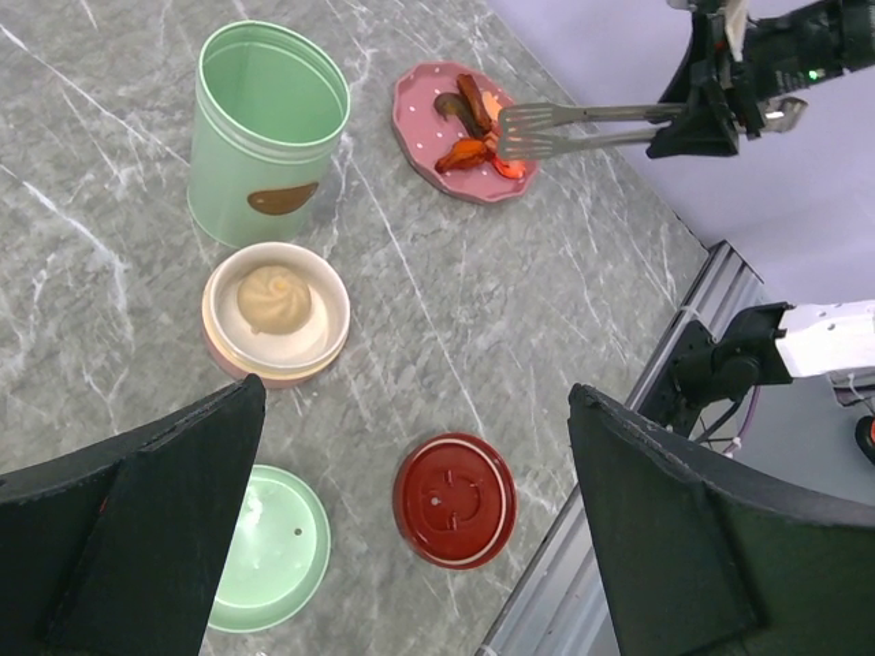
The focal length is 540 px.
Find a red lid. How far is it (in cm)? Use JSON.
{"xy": [454, 484], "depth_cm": 48.8}
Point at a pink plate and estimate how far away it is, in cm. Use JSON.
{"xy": [427, 137], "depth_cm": 61.6}
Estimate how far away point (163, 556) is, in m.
0.096
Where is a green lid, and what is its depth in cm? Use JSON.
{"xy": [280, 545], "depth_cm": 39.7}
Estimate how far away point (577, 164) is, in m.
0.736
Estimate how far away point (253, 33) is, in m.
0.390
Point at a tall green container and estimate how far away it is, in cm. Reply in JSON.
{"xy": [271, 112], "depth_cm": 44.9}
